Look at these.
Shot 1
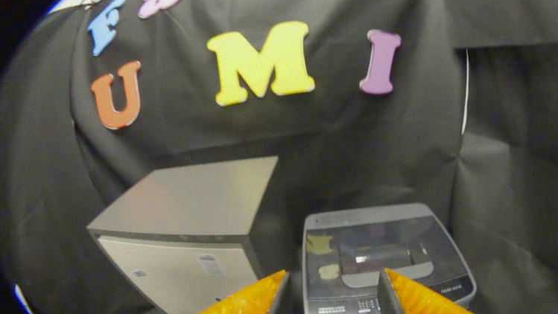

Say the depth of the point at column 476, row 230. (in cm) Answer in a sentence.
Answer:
The depth is 65.4 cm.
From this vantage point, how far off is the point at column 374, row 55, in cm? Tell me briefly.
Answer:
Roughly 75.4 cm.
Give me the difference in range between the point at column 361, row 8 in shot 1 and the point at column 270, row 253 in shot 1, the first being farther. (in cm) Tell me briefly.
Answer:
Around 29.9 cm, I think.
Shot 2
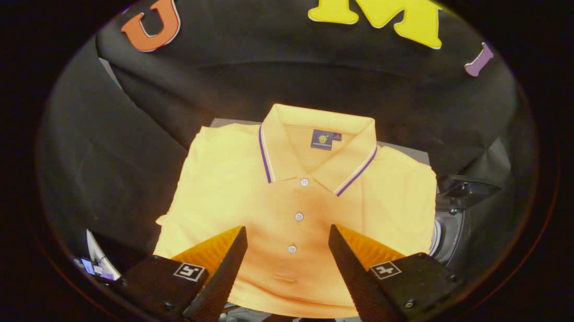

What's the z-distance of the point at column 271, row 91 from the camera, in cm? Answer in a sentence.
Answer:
I'd estimate 55.0 cm.
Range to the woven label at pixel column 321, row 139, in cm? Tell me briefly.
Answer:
21.4 cm from the camera.
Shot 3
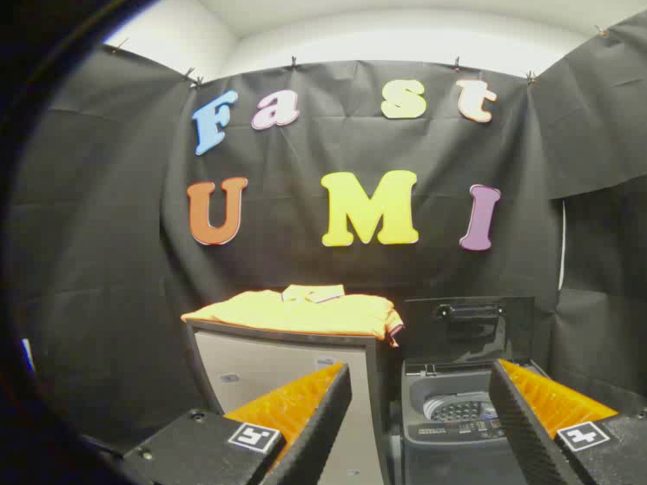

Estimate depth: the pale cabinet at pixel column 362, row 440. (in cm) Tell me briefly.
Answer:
About 42.2 cm from the camera.
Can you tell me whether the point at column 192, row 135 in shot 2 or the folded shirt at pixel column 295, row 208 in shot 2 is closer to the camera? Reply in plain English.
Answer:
The folded shirt at pixel column 295, row 208 in shot 2, by the look of it.
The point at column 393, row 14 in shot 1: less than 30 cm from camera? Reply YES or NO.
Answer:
NO
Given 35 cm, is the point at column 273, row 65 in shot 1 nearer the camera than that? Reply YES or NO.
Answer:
NO
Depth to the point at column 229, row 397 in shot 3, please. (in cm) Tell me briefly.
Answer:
About 47.7 cm from the camera.
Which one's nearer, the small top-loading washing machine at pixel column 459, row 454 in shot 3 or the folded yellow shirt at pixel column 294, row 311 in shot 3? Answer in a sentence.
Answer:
The small top-loading washing machine is closer.
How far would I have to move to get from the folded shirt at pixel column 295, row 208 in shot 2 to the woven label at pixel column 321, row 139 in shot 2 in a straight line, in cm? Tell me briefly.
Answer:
About 10.5 cm.
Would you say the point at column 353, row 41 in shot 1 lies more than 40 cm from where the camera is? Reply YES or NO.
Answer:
YES
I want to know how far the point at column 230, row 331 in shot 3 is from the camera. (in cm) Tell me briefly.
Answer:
About 47.1 cm from the camera.
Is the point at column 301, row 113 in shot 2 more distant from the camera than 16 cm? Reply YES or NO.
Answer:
YES
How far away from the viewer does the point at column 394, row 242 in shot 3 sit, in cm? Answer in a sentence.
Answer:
It's 101.9 cm away.
